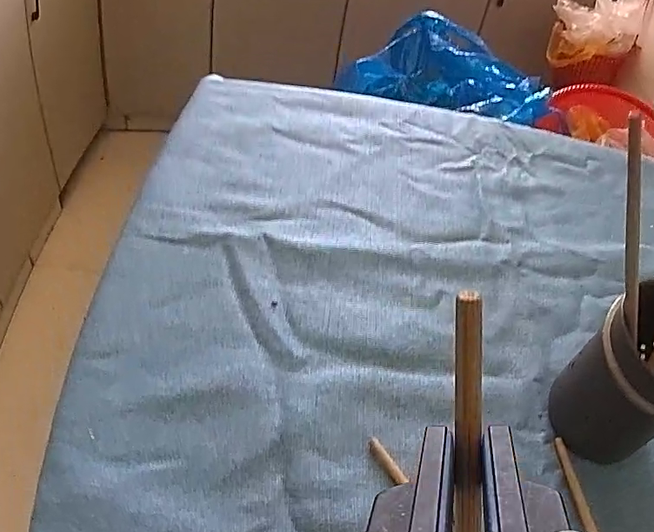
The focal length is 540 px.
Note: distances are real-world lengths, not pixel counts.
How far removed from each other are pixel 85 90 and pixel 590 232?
1469 mm

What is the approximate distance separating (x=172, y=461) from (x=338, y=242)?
199 mm

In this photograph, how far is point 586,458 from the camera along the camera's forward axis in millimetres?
296

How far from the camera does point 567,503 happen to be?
0.278 meters

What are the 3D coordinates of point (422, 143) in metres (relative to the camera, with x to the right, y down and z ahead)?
(0.089, -0.119, 0.503)

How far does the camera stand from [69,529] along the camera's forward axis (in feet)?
0.804

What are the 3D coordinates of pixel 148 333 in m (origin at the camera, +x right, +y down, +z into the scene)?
(-0.119, 0.041, 0.336)

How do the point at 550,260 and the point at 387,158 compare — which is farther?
the point at 387,158

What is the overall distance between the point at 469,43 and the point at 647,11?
598mm

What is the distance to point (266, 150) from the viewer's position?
1.547ft

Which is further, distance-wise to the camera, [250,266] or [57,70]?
[57,70]

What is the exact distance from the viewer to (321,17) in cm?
135.6

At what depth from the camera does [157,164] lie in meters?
0.444

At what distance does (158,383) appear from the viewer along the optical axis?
1.026 ft

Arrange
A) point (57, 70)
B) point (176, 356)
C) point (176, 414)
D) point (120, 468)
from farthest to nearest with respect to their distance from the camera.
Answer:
point (57, 70) → point (176, 356) → point (176, 414) → point (120, 468)

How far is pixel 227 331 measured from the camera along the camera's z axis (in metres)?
0.344

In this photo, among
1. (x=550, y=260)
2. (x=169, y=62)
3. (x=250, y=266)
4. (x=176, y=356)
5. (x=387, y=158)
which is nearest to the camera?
(x=176, y=356)

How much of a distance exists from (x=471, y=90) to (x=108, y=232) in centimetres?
103.9

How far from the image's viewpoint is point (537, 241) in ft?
1.407

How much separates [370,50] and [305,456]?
1335 millimetres

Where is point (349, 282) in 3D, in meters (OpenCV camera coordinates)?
(0.016, 0.012, 0.380)

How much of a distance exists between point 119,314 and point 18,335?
3.393 feet

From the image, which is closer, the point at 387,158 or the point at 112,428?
the point at 112,428
